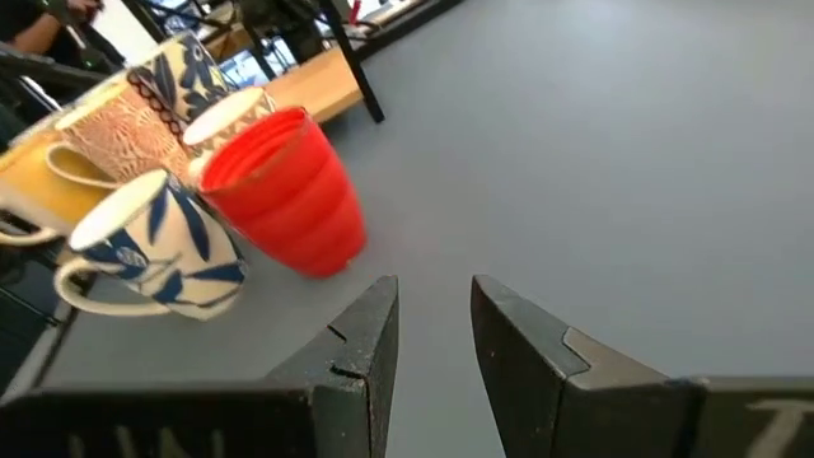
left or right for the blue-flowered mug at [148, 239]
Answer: Left.
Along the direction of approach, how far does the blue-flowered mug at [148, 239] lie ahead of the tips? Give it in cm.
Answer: 15.9 cm.
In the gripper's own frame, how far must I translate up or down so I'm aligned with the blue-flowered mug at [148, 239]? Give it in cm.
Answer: 4.6 cm down.
